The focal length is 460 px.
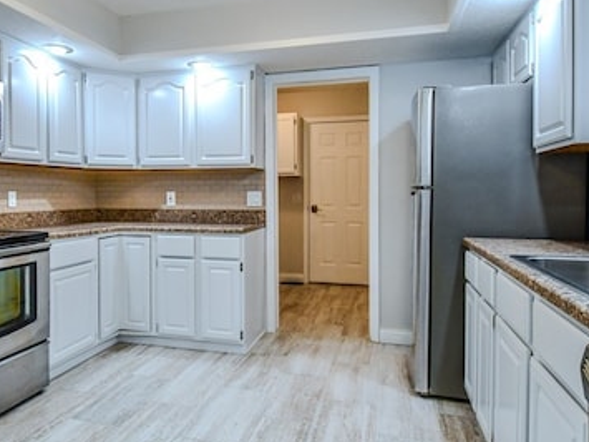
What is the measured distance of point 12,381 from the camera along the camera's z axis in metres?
2.31

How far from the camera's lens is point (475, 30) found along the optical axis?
111 inches

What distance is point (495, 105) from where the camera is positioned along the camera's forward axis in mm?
2470

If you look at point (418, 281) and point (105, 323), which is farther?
point (105, 323)

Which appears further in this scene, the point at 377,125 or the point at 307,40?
the point at 377,125

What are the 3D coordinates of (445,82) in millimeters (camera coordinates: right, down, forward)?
(1081, -1017, 3443)

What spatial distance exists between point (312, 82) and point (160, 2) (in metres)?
1.29

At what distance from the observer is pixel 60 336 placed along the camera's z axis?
2.75m

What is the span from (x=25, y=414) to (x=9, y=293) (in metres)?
0.62

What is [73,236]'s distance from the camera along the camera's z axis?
2836 millimetres

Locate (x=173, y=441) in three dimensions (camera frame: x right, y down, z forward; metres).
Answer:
(-0.56, 1.00, 2.14)

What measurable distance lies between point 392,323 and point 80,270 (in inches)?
89.8

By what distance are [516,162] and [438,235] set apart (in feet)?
1.74

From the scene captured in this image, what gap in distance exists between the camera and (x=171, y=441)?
2140 millimetres

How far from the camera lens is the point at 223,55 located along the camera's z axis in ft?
10.4

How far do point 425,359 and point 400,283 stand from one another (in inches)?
39.3

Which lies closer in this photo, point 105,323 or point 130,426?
point 130,426

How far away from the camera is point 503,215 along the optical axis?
2.51 meters

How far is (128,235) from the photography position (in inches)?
131

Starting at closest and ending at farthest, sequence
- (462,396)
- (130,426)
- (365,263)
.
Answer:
(130,426) < (462,396) < (365,263)

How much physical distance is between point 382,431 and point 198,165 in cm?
218

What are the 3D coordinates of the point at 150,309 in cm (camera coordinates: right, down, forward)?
(-107, 64, 335)

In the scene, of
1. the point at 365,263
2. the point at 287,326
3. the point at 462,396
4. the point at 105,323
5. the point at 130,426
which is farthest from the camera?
the point at 365,263
